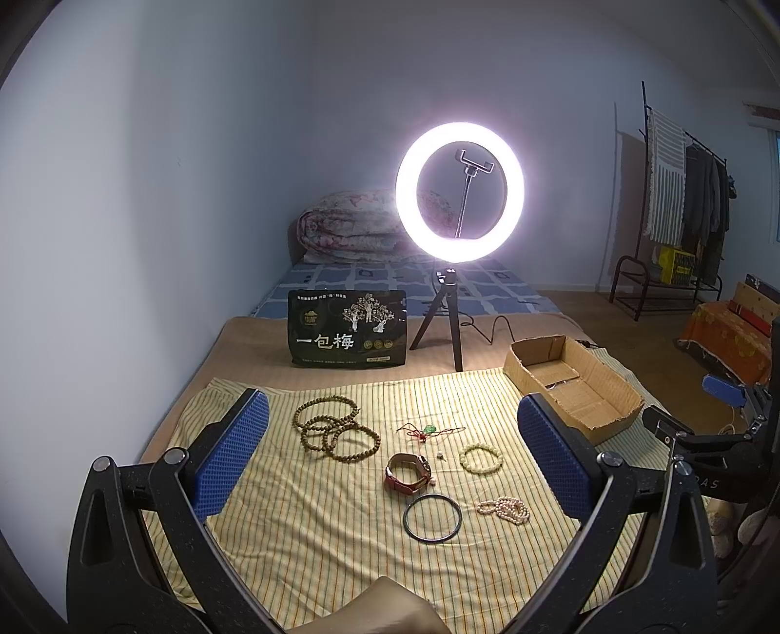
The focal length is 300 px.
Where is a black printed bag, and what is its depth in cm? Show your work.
Pixel: (347, 328)
Edge pixels: (287, 328), (406, 329)
Span in pixels = sqrt((406 - 287)^2 + (329 - 328)^2) = 119 px
Real span ≈ 23.9 cm
Distance from the camera = focal length * real span / span in pixels = 300 * 23.9 / 119 = 60.3 cm
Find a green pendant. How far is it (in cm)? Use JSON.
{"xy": [429, 429], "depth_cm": 43.8}
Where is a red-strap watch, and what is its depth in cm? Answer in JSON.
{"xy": [407, 474], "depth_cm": 36.2}
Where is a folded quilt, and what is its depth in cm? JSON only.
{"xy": [351, 228], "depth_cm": 130.0}
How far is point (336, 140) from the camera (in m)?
1.563
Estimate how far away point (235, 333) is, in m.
0.688
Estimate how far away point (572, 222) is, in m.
1.818
